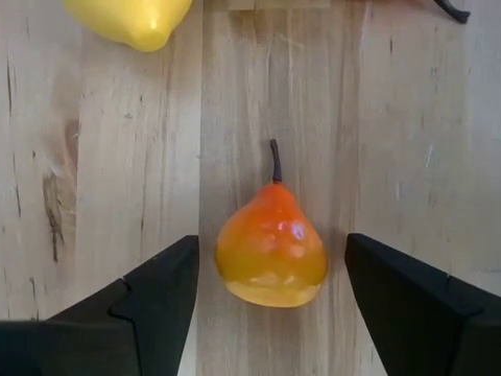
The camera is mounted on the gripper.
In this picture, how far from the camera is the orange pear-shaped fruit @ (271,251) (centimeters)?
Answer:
8.9
